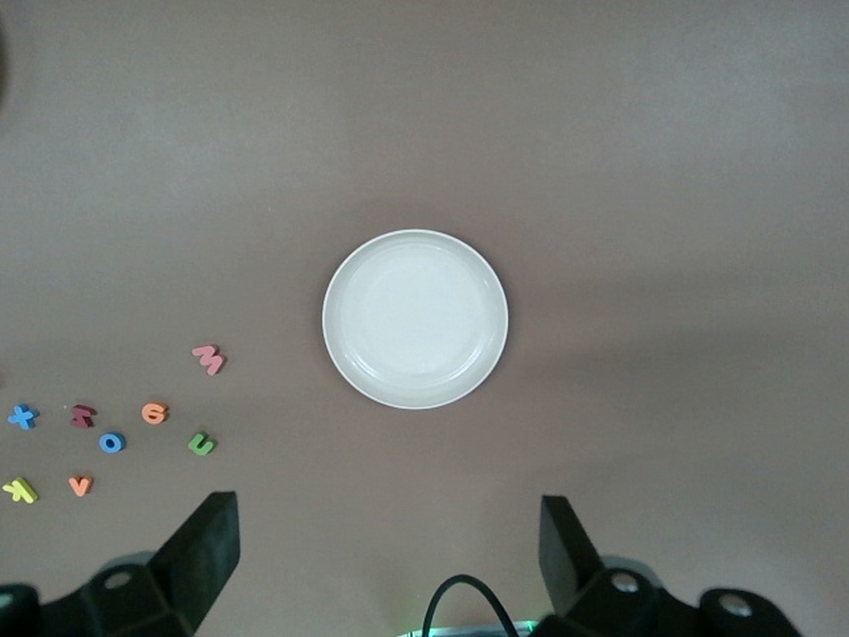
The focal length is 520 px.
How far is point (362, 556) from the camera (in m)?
0.651
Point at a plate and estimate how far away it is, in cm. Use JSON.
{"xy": [414, 317], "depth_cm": 56.9}
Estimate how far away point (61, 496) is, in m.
0.628
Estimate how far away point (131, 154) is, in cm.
53.1
